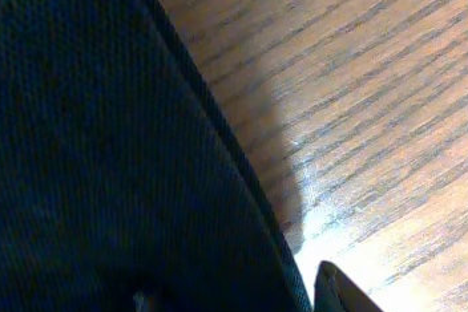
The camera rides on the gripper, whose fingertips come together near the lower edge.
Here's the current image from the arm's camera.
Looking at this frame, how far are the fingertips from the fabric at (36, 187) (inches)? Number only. 1.9
